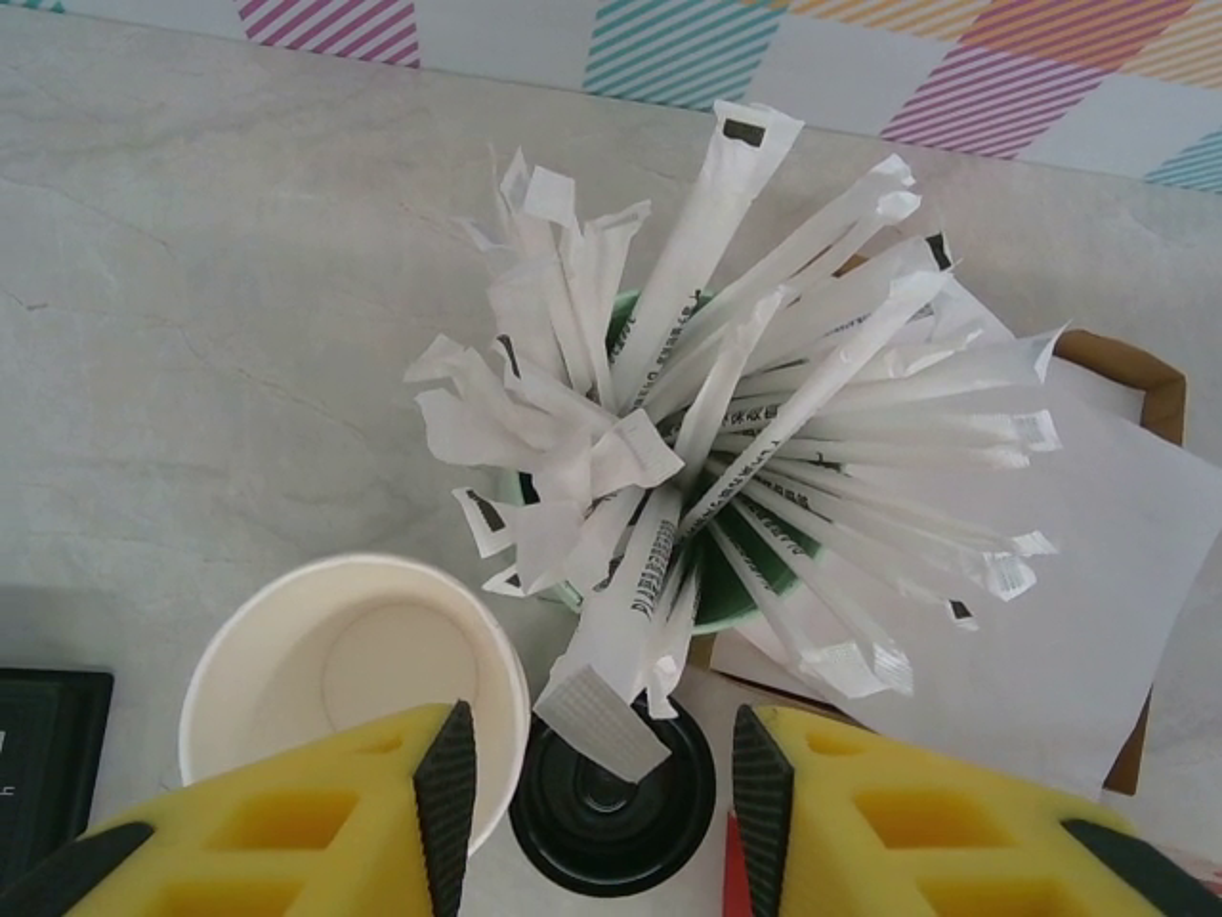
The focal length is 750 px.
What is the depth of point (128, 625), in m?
0.331
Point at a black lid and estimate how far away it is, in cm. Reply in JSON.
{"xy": [604, 835], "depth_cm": 33.4}
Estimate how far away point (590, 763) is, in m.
0.336
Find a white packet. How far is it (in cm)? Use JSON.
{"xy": [753, 138], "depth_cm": 18.4}
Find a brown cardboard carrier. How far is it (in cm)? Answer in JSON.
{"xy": [1117, 362], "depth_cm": 37.9}
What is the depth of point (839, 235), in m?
0.187
